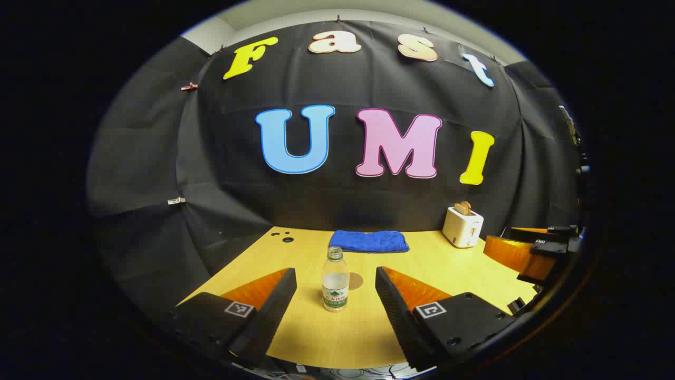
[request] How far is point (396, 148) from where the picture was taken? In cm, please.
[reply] Somewhere near 61.7 cm.
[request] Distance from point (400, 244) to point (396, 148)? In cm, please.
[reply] Best guess: 44.0 cm.
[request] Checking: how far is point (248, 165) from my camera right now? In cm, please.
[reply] Close to 68.3 cm.
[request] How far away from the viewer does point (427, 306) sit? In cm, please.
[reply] The depth is 6.8 cm.
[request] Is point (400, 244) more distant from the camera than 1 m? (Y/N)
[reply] N
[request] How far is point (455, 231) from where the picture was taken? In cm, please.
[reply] 61.2 cm or so.
